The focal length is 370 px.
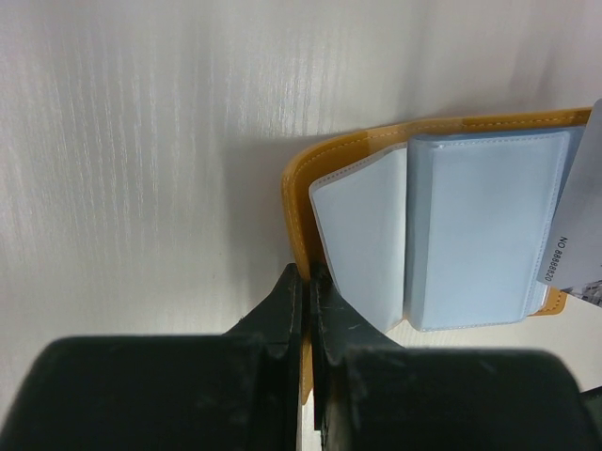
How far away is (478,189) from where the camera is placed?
14.5 centimetres

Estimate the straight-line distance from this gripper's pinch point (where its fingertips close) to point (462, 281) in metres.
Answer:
0.072

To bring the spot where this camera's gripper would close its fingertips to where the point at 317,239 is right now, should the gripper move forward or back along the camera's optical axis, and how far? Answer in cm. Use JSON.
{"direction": "back", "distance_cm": 2.1}

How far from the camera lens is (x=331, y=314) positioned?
0.302ft

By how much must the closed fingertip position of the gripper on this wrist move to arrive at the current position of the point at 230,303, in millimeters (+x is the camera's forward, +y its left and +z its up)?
(4, 32, -13)

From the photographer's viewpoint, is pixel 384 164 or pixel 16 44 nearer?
pixel 16 44

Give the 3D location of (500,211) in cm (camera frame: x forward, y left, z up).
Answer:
(15.0, -8.0, 0.6)

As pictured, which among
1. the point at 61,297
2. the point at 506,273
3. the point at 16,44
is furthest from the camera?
the point at 506,273

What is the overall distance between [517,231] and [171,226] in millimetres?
139

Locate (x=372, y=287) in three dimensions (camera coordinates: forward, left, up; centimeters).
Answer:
(15.0, -2.7, -2.5)

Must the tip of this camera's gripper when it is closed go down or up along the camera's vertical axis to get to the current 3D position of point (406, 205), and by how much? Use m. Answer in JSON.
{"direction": "up", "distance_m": 0.028}

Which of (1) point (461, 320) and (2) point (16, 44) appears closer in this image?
(2) point (16, 44)

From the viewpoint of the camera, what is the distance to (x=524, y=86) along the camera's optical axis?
0.163 metres

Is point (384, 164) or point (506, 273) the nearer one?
point (384, 164)

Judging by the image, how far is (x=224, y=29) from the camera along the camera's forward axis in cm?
11.2

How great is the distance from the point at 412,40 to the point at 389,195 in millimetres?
58

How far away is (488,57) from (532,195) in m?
0.060

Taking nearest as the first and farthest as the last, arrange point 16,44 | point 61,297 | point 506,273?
point 16,44
point 61,297
point 506,273

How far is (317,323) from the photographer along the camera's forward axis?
87 millimetres

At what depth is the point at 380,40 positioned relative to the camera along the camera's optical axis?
131 mm

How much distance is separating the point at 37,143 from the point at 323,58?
9.3 cm

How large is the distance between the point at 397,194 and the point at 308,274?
52 mm

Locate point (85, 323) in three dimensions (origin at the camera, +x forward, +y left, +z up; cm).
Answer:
(13.4, 8.1, -3.6)

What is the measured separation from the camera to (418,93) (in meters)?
0.145

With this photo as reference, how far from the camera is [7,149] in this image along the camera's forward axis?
0.344 ft

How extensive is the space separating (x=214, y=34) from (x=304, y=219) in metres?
0.064

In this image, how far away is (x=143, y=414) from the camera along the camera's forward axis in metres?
0.030
